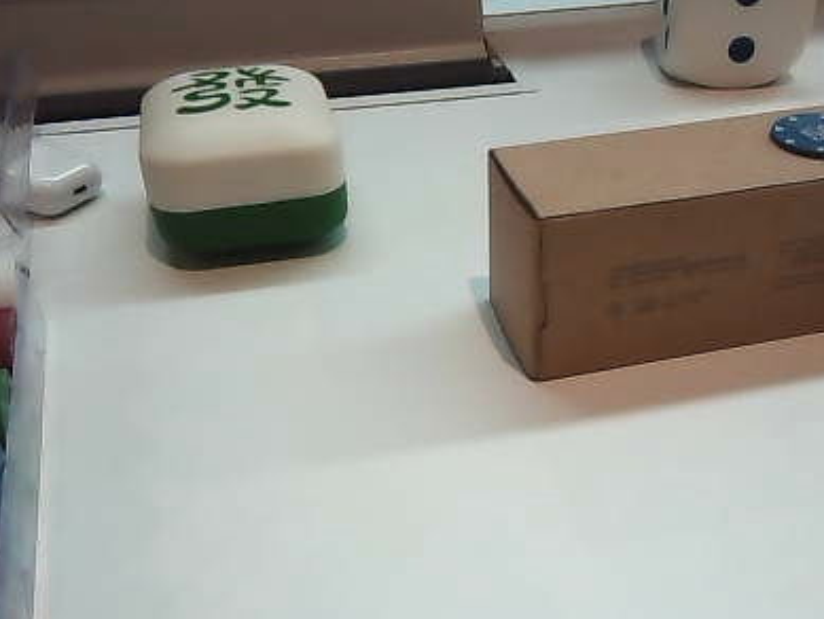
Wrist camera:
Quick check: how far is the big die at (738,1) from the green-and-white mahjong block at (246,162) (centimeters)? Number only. 32.4
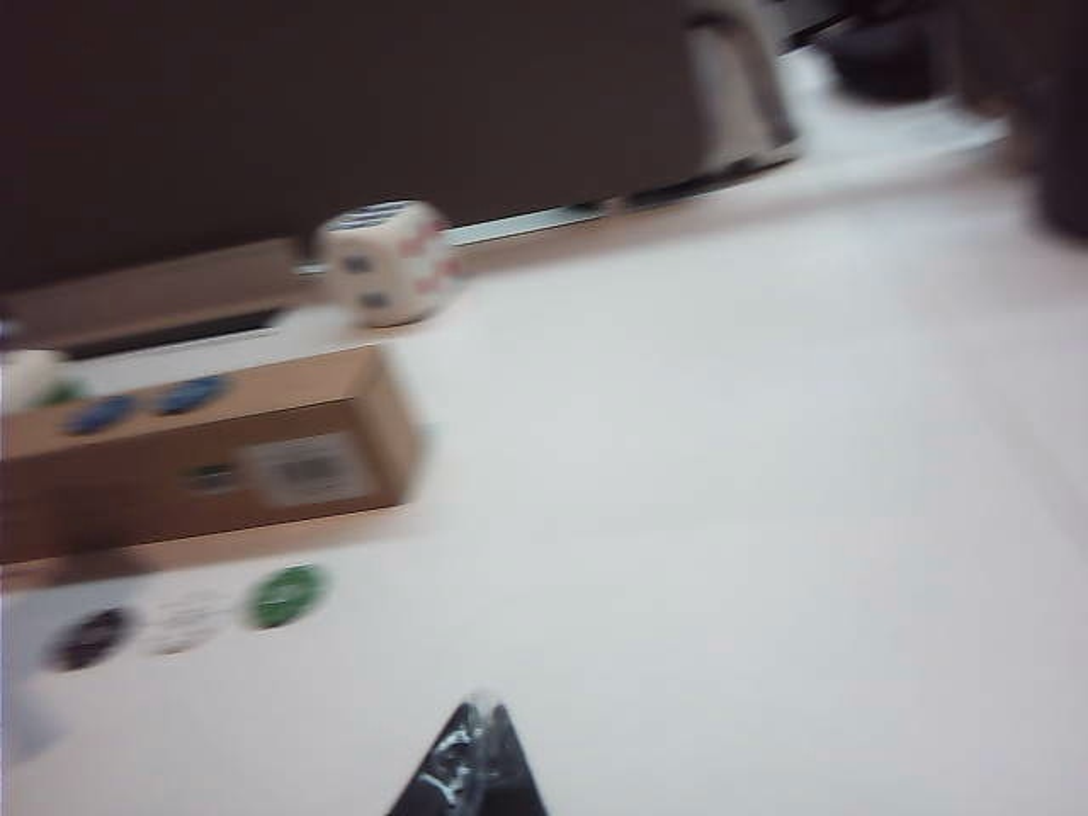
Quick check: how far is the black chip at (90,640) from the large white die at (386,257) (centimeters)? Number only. 33.5
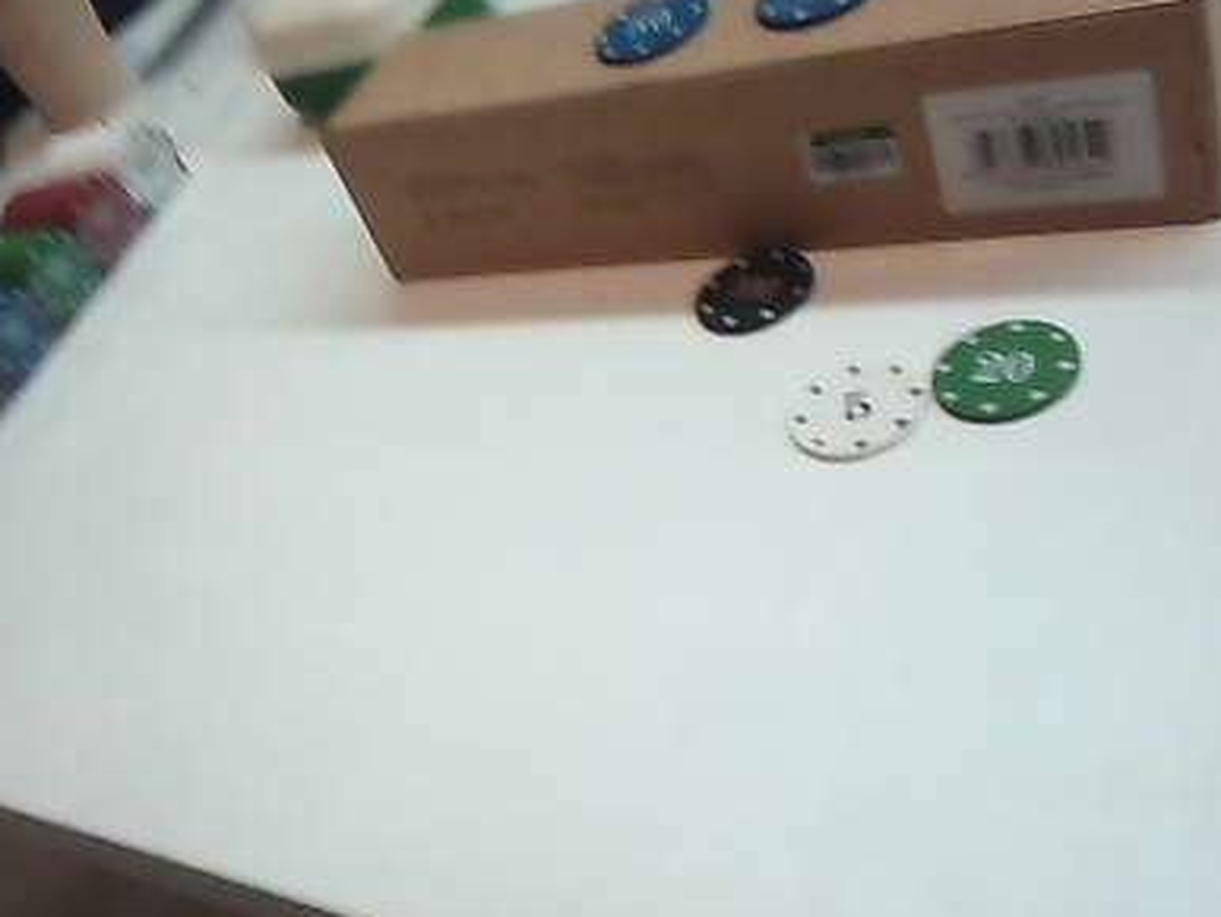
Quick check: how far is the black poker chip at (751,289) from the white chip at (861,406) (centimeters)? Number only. 7.4
